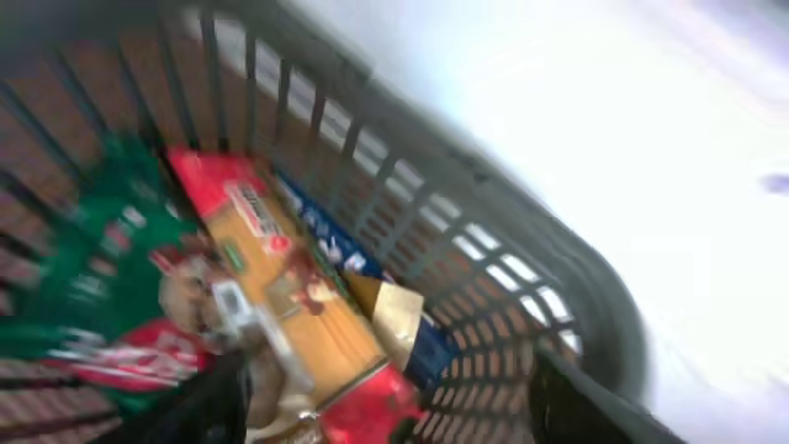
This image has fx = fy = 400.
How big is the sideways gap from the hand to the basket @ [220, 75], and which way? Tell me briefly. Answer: Roughly 6.0 in left for the basket.
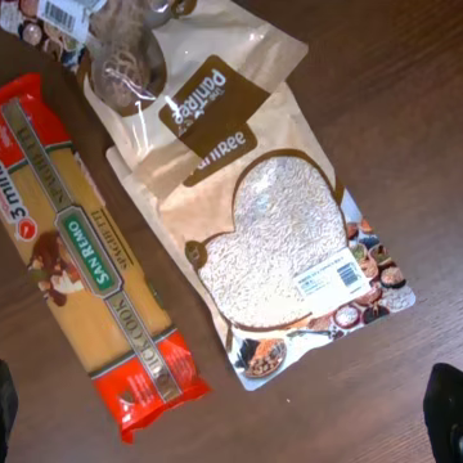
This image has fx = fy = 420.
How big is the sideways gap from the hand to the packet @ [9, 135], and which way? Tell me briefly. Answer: Roughly 6.9 in left for the packet @ [9, 135].
